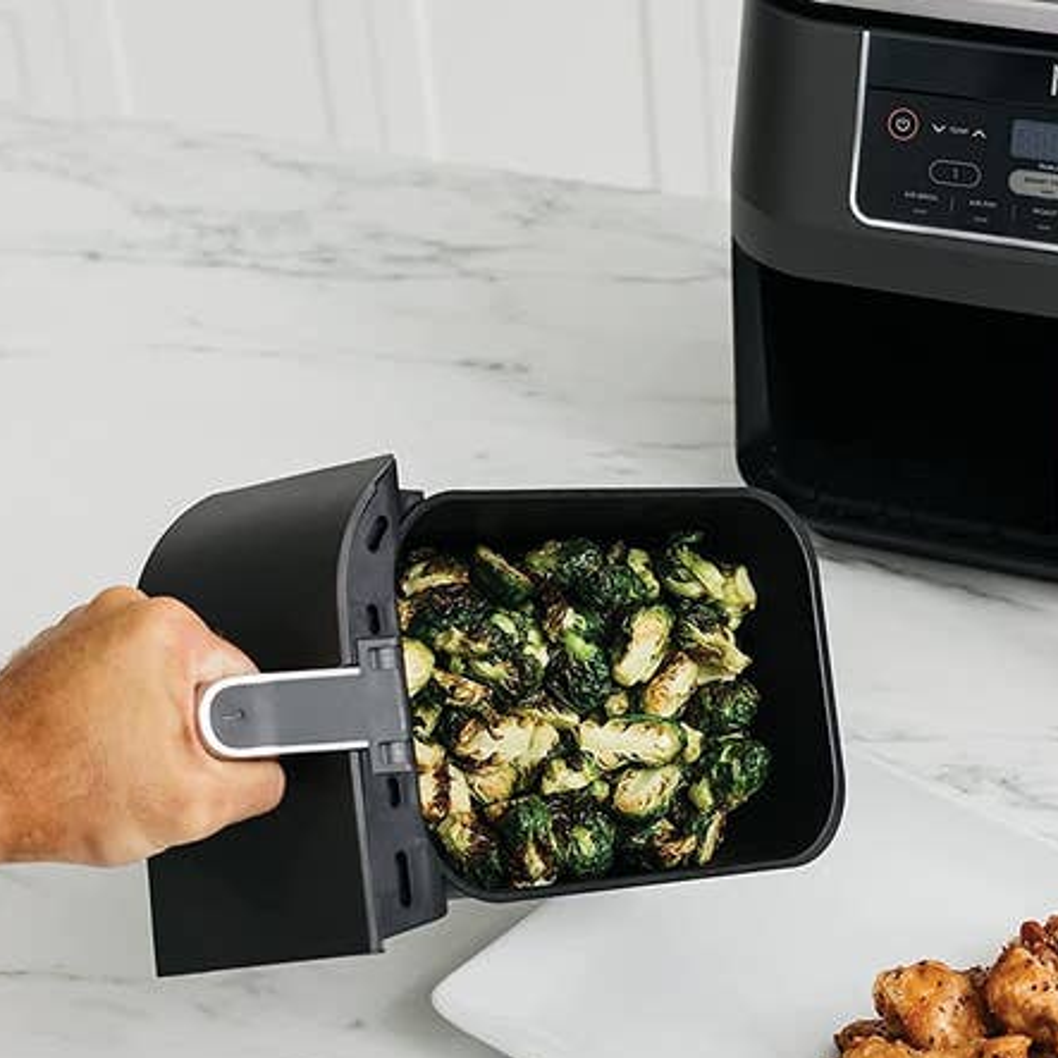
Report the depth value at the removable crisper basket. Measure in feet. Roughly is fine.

5 ft

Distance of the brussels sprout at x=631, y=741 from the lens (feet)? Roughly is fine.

5 ft

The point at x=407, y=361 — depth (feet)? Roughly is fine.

7 ft

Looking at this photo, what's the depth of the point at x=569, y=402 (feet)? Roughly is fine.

7 ft

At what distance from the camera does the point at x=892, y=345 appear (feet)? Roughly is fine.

6 ft

